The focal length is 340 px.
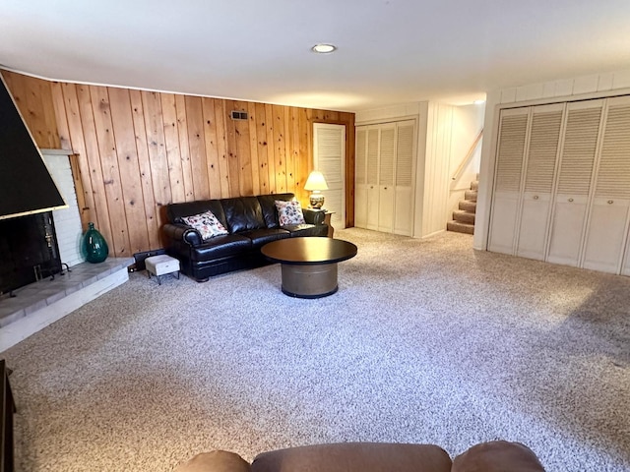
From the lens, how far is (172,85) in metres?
3.90

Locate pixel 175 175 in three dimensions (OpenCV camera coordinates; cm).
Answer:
(-183, -79, 451)

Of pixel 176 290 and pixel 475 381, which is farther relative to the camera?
pixel 176 290

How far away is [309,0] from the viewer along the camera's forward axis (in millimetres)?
1837

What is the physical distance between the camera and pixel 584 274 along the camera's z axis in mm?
3979

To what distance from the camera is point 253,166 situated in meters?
5.23

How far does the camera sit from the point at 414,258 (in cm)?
475

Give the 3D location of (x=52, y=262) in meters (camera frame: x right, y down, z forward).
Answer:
(-2.55, 0.25, 3.35)

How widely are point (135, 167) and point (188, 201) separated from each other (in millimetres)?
765

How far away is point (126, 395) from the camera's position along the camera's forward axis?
2061 mm

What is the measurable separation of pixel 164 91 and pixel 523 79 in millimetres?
4235

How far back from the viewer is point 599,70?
356 cm

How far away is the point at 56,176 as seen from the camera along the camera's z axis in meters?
3.53

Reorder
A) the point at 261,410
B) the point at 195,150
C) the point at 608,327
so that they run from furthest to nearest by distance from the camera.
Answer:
1. the point at 195,150
2. the point at 608,327
3. the point at 261,410

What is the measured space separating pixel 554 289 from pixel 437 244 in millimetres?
2002

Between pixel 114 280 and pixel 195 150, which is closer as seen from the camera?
pixel 114 280

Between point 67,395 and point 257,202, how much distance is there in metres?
3.37

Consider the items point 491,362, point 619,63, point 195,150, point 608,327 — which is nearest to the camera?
point 491,362

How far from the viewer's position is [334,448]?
1207 millimetres

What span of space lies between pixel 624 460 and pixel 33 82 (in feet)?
17.0

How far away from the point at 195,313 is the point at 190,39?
7.30 ft

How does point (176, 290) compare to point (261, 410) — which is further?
point (176, 290)

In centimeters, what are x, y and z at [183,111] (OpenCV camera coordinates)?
(-170, -161, 444)
